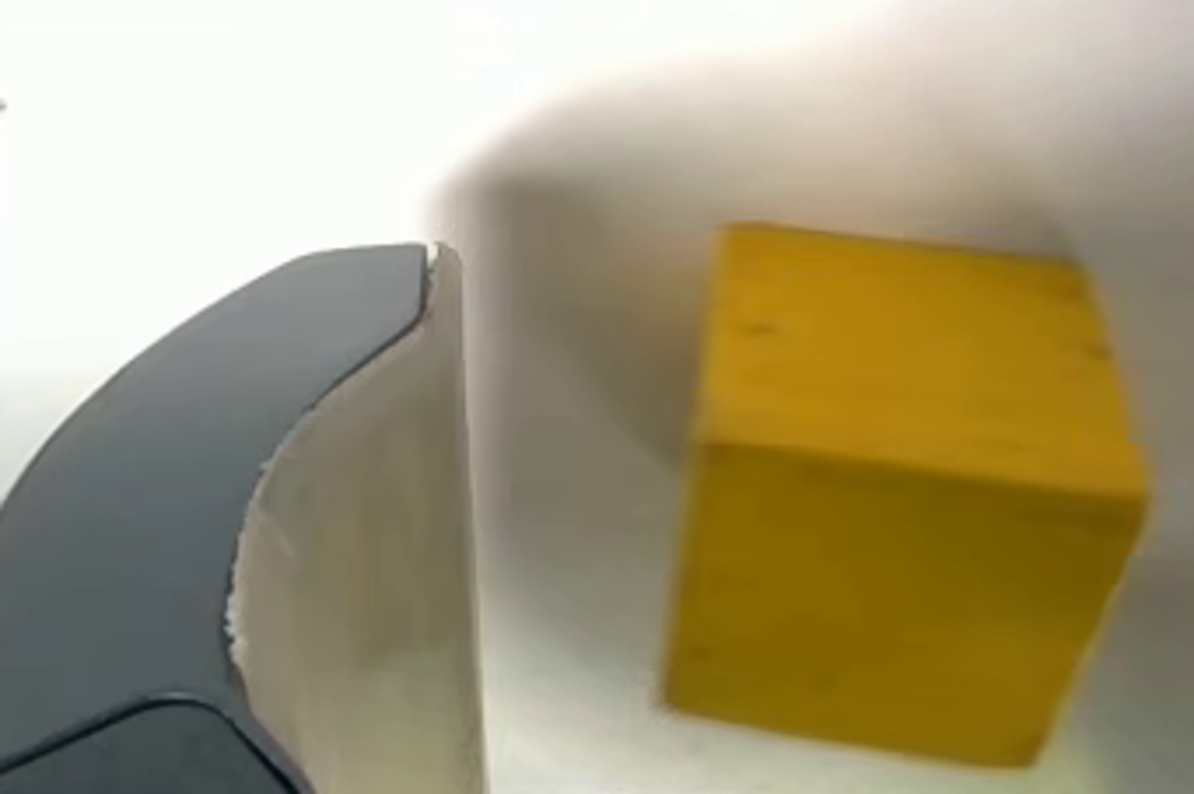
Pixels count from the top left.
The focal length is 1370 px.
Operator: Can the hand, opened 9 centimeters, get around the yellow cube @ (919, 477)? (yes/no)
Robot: yes
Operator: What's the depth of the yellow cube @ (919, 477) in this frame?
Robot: approximately 11.9 centimeters
